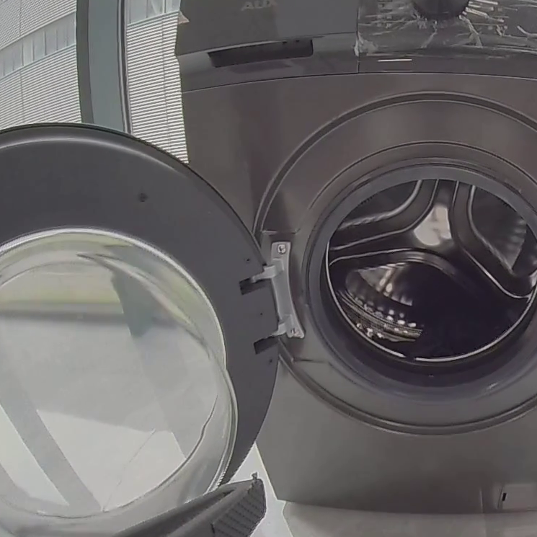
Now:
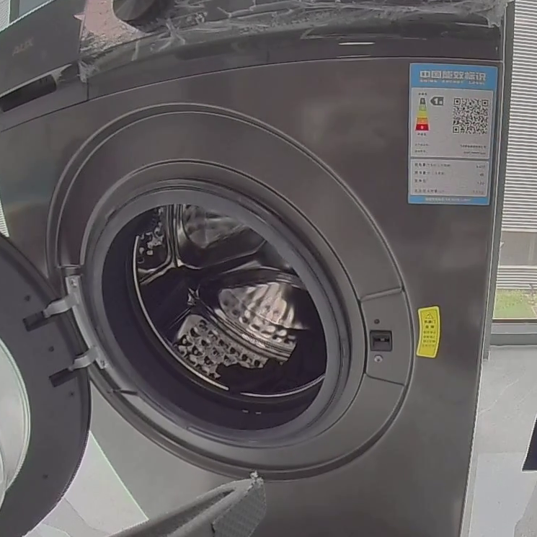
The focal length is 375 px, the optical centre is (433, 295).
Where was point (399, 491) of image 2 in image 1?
out of view
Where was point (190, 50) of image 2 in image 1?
[483, 53]
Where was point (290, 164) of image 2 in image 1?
out of view
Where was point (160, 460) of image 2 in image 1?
[328, 429]
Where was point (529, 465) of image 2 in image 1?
out of view
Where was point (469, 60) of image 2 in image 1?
out of view
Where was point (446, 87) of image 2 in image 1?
out of view
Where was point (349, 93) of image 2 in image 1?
out of view
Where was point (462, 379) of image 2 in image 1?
out of view
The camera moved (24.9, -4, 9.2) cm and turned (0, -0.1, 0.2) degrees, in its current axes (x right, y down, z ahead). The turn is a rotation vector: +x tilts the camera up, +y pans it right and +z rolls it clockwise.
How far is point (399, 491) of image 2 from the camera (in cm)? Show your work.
Match in image 1: out of view, so can't triangulate
Estimated depth ≈ 46.1 cm
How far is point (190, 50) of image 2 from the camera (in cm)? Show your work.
Match in image 1: (483, 53)
Lens distortion: too large to triangulate
Estimated depth ≈ 23.8 cm
